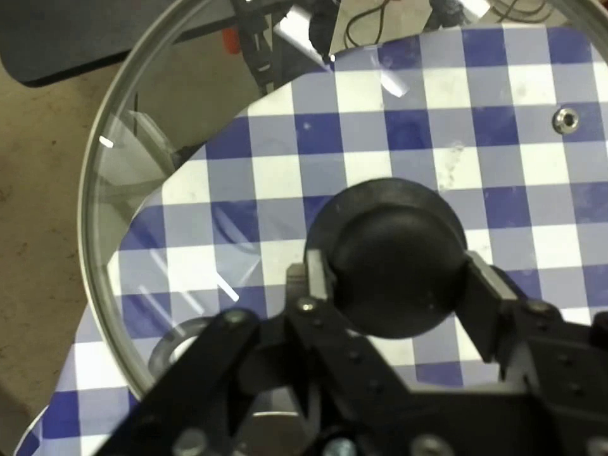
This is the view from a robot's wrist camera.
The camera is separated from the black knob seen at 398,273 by 15.4 cm.
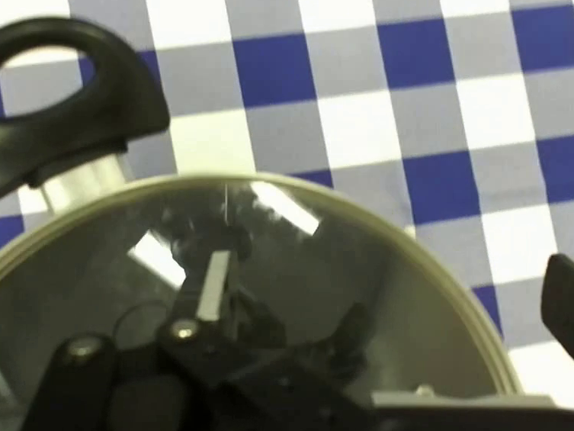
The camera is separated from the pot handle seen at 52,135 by 21.2 cm.
